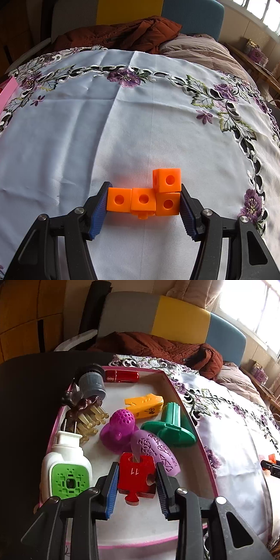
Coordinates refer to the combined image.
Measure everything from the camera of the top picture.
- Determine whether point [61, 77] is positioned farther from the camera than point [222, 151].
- Yes.
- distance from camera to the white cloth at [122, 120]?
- 6.2 inches.
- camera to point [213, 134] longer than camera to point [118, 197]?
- Yes.
